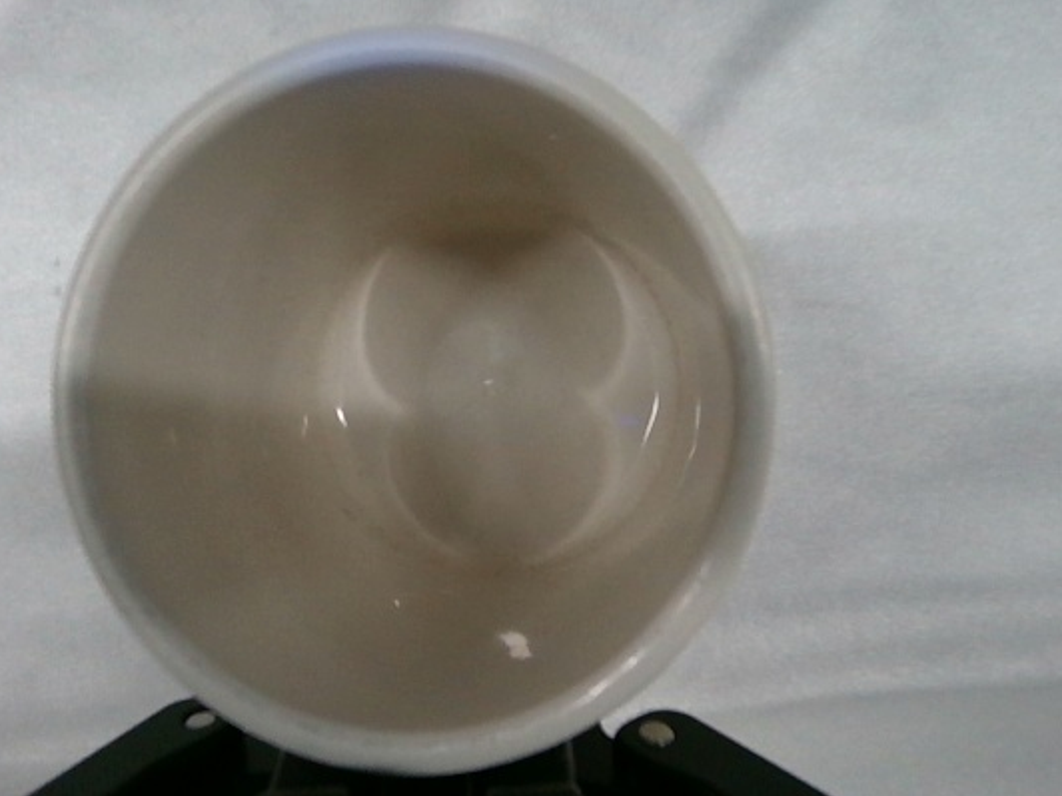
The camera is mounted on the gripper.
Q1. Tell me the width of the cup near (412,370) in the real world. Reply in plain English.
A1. Just about 0.089m.

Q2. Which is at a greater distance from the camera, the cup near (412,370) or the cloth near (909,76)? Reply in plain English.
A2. I'd go with the cloth.

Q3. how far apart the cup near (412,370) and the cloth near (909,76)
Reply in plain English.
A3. About 0.166m.

